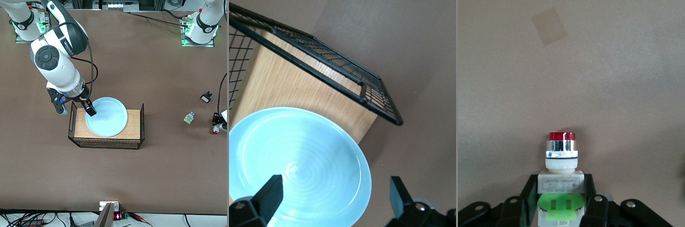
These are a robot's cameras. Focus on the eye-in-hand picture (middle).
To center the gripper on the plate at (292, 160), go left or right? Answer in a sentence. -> The lateral correction needed for the plate at (292, 160) is to the left.
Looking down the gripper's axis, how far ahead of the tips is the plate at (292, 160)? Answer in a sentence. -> The approach-axis offset between the TCP and the plate at (292, 160) is 6.0 cm.
